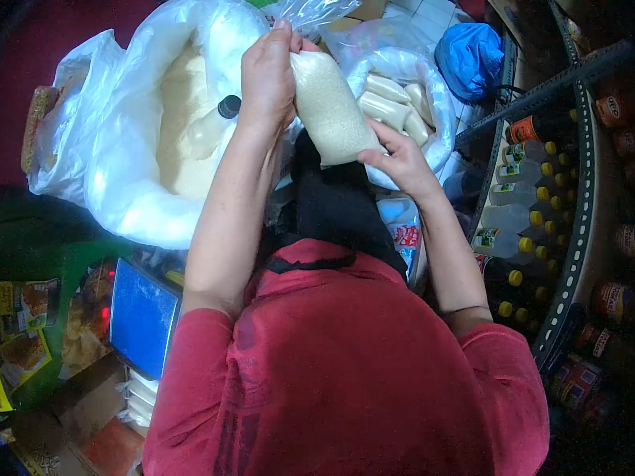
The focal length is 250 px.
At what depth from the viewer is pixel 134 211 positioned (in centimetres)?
26.9

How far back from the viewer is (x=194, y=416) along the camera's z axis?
0.432 ft

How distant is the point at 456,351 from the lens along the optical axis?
0.182 m

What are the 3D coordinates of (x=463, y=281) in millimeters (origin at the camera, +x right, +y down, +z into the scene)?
(200, 58, 288)

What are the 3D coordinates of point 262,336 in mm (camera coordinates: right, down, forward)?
(-47, 84, 193)

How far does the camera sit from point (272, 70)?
17.3 cm

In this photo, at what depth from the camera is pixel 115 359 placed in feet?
1.919

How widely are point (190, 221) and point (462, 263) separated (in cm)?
36.2

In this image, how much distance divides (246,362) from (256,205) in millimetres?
152

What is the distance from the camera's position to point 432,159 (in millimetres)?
508

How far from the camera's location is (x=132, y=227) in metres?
0.271

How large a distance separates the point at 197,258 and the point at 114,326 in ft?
1.970

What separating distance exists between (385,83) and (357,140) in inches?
17.30

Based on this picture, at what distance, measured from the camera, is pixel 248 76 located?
0.179 metres

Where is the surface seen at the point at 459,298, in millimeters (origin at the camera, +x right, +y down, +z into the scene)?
(197, 83, 290)

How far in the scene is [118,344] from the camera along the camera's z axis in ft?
1.689
